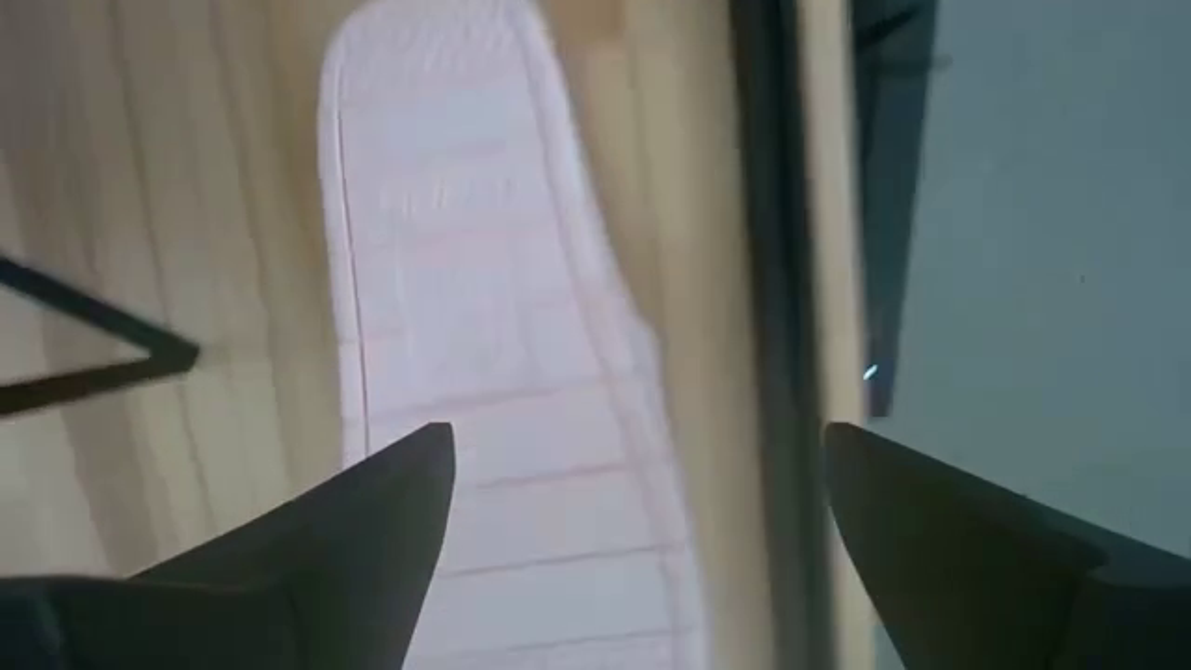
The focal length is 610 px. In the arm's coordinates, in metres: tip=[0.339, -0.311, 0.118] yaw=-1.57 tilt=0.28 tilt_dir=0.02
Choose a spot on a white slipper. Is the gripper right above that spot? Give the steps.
White slipper: pixel (497, 345)
Spot straight below the gripper: (626, 381)
Error right in the image: about -0.039 m
Error up in the image: about 0.010 m
Image right, in the arm's axes = (cos(yaw), sin(yaw)) = (cos(-1.57), sin(-1.57)) = (0.001, -1.000)
Image up, in the arm's axes = (-sin(yaw), cos(yaw)) = (1.000, 0.001)
Move = error right * image right + error up * image up = -0.039 * (0.001, -1.000) + 0.010 * (1.000, 0.001) = (0.010, 0.039) m
New position = tip + move = (0.339, -0.311) + (0.010, 0.039) = (0.349, -0.272) m
Length of the move = sqrt(0.010^2 + 0.039^2) = 0.040 m
Lined up (within 0.02 m)? 0.040 >= 0.02, so no
